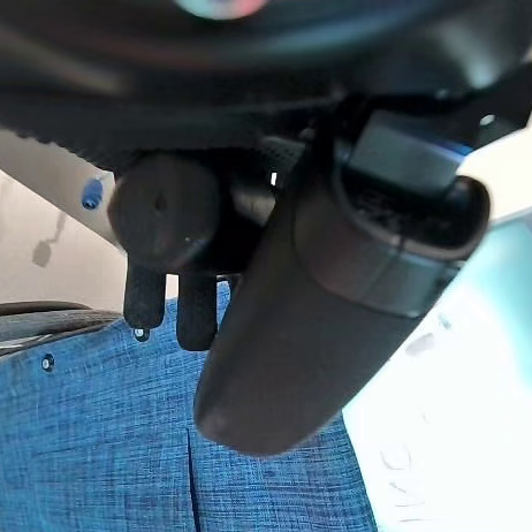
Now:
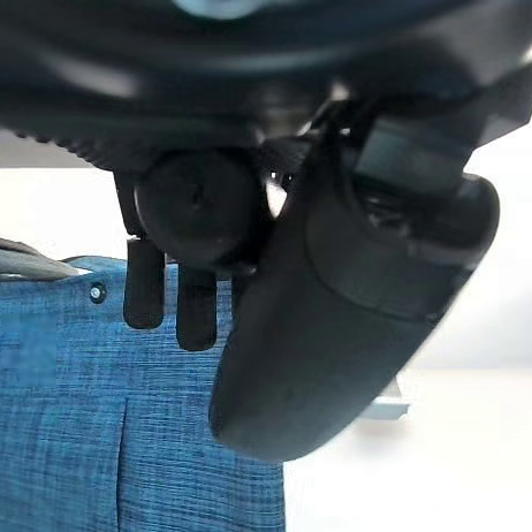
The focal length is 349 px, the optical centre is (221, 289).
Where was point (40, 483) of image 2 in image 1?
[124, 528]
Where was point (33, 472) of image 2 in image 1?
[116, 519]
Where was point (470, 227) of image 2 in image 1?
on the gripper
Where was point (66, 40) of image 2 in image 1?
on the gripper
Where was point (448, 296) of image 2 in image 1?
on the gripper
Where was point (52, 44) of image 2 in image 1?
on the gripper
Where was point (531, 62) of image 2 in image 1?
on the gripper
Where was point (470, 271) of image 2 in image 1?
on the gripper
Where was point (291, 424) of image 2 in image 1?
on the gripper
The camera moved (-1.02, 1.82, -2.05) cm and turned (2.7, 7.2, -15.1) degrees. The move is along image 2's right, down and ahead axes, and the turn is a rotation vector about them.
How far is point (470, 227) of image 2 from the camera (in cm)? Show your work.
In image 1: it moves with the camera, so can't triangulate
Depth ≈ 5.1 cm
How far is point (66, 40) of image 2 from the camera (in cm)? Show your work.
In image 1: it moves with the camera, so can't triangulate
Depth ≈ 4.1 cm
